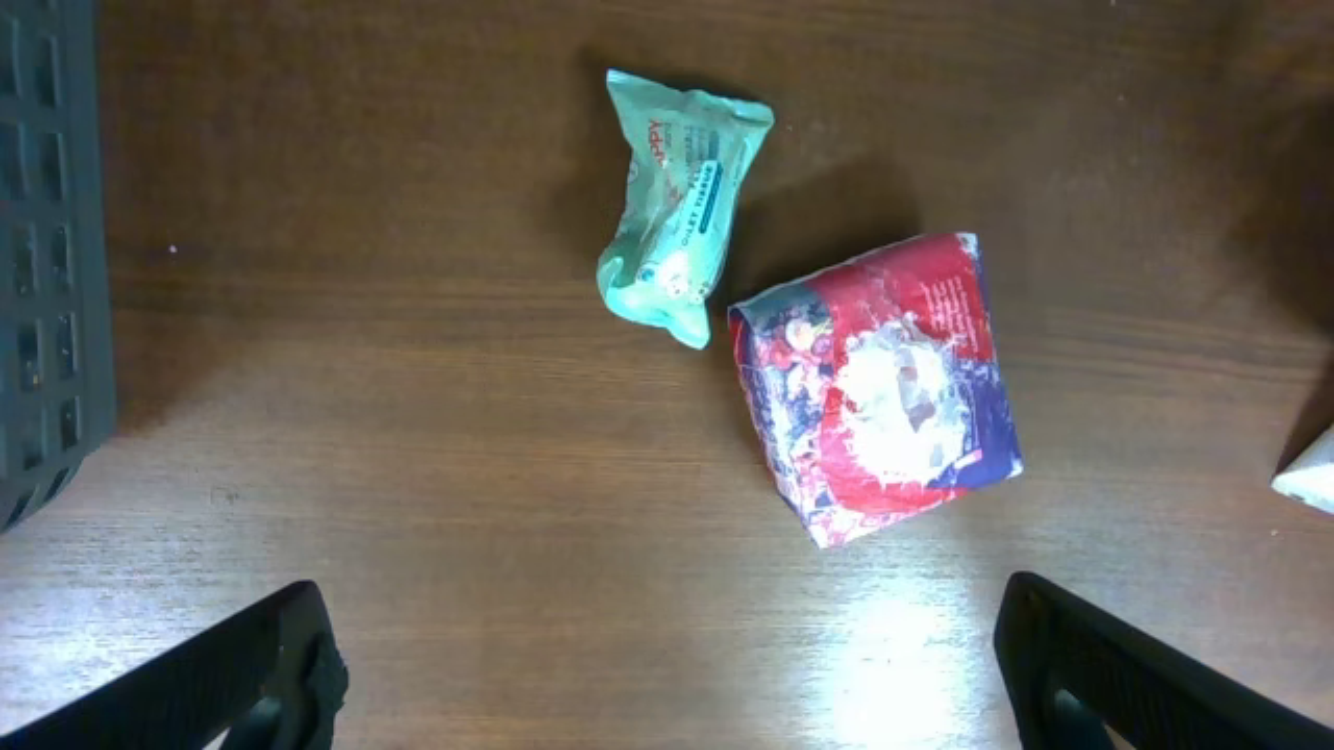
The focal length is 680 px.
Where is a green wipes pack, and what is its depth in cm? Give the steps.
Position in the image: (693, 132)
Edge pixels: (639, 321), (691, 92)
Size in pixels = sqrt((691 - 639)**2 + (321 - 92)**2) = 235 px
True size ~ 11.2 cm
Depth = focal length * true size / size in pixels = 680 * 11.2 / 235 = 32.4 cm
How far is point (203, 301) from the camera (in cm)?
33.5
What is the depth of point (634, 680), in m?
0.40
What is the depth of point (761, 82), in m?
0.35
